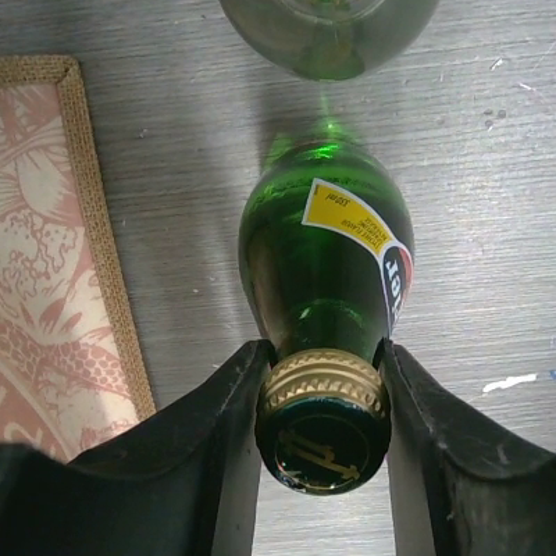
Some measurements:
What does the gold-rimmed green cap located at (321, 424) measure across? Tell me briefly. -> 2.7 cm
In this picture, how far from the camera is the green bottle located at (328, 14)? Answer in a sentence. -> I'd say 11.3 cm.
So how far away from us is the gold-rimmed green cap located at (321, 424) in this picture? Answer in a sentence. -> It's about 10.7 cm away.
